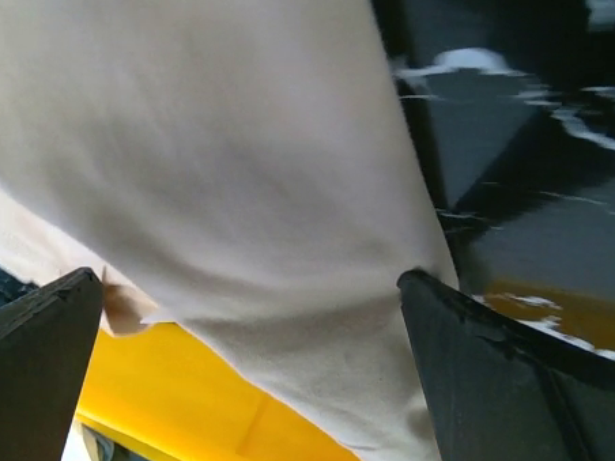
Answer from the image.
(1) What depth would a depth sensor at the camera report for the surface at (46, 18)?
Solution: 10.2 cm.
(2) What's the distance from my viewpoint to the surface at (353, 418)?
Solution: 17.9 cm from the camera.
(3) How far are the surface at (291, 310) and the surface at (451, 227) from each other?
Solution: It's about 5.2 cm.
(4) How far away does the surface at (452, 98) sit from the point where this was shot?
Solution: Roughly 9.6 cm.
(5) Now determine: the surface at (291, 310) or the surface at (441, 244), which is farther from the camera?
Solution: Looks like the surface at (291, 310).
